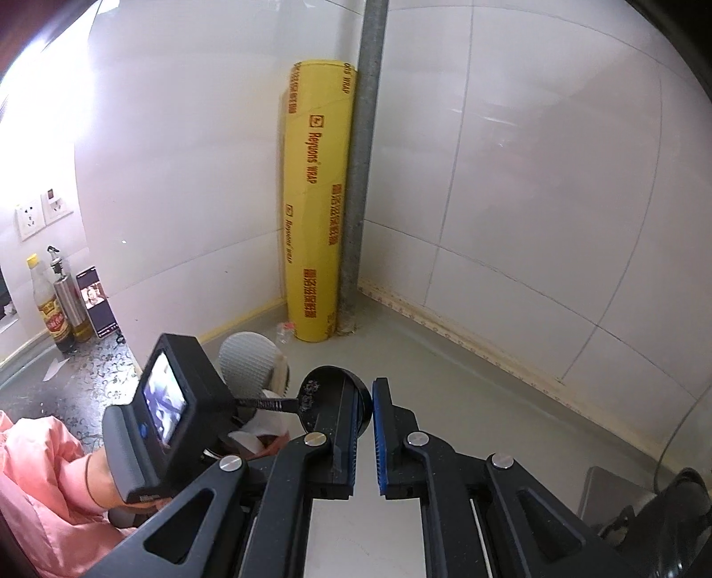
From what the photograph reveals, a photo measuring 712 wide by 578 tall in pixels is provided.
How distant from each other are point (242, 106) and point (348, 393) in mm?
385

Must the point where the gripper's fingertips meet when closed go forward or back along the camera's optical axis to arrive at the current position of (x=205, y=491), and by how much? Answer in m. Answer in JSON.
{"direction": "back", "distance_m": 0.078}

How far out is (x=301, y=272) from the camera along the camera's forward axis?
41.4 centimetres

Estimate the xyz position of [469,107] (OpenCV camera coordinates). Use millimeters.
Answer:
(162, -298, 296)

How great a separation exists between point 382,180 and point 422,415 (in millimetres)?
403

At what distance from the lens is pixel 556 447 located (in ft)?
1.088

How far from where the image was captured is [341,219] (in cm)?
39.3

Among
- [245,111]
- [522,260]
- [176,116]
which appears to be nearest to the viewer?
[176,116]

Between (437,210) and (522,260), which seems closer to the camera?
(522,260)

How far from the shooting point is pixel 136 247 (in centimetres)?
25.9

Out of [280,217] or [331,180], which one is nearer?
[331,180]

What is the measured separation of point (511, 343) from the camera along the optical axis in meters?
0.417

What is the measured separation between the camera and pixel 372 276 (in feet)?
1.861

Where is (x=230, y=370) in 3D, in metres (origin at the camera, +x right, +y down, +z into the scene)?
(-0.110, 0.050, 0.213)

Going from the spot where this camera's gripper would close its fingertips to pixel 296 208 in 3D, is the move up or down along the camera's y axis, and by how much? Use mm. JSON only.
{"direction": "up", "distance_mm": 179}

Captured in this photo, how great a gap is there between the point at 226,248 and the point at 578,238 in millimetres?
512

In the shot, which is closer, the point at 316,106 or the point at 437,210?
the point at 316,106

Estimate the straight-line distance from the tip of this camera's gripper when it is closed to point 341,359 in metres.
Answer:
0.351

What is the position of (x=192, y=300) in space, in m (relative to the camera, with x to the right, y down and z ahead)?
(-0.255, -0.016, 0.365)

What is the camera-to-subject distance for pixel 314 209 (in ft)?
1.167

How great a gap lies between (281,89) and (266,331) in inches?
16.77

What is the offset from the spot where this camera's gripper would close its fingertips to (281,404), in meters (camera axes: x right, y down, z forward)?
(-0.047, 0.019, 0.022)

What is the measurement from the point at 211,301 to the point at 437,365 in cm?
40.4

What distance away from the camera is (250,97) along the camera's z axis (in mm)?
271

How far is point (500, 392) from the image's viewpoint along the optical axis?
16.94 inches

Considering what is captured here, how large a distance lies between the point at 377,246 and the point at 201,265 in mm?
324

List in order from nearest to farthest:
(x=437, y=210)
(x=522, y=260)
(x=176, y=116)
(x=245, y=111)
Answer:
(x=176, y=116) < (x=245, y=111) < (x=522, y=260) < (x=437, y=210)
